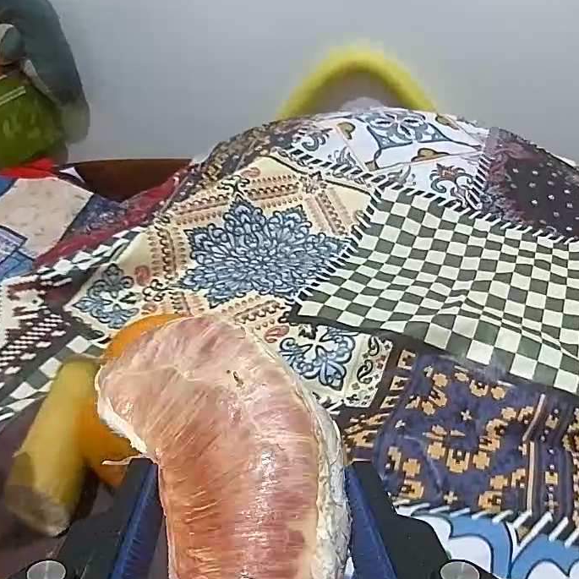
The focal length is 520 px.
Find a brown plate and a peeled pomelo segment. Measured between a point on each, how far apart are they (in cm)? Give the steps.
Brown plate: at (6, 546), depth ≈ 22.1 cm
Peeled pomelo segment: at (245, 450), depth ≈ 11.1 cm
Difference in the image plane ≈ 13.7 cm
Depth difference = 22.1 - 11.1 = 11.0 cm
Total distance = sqrt(difference in the image plane^2 + depth difference^2) = sqrt(13.7^2 + 11.0^2) = 17.6 cm
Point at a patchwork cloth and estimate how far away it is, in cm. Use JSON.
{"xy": [541, 309], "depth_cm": 33.7}
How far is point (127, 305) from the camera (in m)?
0.41
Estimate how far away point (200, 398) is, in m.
0.12
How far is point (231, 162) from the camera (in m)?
0.56
